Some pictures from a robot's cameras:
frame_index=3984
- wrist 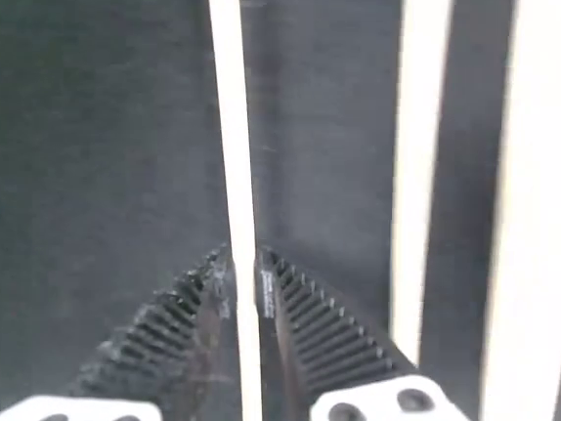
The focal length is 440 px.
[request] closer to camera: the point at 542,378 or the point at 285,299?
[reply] the point at 285,299
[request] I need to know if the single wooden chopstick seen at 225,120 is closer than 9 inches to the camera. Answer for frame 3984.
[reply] yes
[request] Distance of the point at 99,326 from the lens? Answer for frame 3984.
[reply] 5.6 inches
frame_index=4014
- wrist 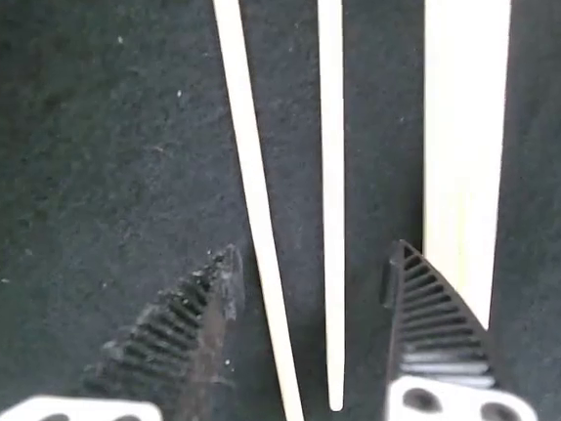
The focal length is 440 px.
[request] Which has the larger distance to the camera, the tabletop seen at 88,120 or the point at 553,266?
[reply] the point at 553,266
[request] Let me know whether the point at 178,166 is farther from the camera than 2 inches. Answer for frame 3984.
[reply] yes
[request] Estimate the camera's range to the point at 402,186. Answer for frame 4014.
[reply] 5.5 inches
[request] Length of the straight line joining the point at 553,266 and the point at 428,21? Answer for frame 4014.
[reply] 3.8 inches
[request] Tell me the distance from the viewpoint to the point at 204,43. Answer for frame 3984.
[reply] 4.6 inches
